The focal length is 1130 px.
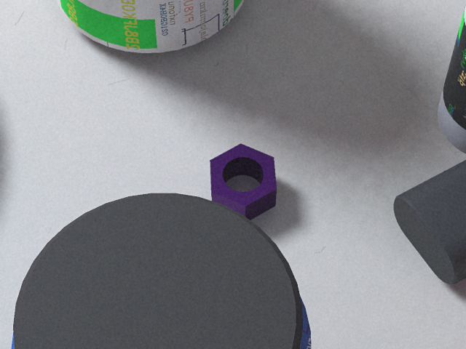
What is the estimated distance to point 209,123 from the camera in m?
0.477

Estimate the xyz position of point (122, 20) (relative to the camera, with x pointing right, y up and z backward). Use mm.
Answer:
(-46, 64, -472)

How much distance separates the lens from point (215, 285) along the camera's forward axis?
1.051 feet

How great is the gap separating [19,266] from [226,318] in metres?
0.149

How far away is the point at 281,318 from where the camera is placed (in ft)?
1.033

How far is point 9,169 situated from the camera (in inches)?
18.28

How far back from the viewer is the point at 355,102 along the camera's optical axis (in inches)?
19.01

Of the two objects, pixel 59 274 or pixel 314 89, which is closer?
pixel 59 274

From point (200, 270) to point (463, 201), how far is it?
14.6 centimetres

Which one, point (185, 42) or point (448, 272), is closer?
point (448, 272)

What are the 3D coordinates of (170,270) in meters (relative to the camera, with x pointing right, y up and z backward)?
(-0.018, -0.028, -0.323)

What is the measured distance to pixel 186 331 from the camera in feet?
1.026

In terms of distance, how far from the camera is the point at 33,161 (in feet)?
1.530

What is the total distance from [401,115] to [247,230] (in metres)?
0.169

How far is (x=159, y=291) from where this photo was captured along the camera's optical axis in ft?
1.047

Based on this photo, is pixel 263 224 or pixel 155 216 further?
pixel 263 224

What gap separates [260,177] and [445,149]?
0.080 metres
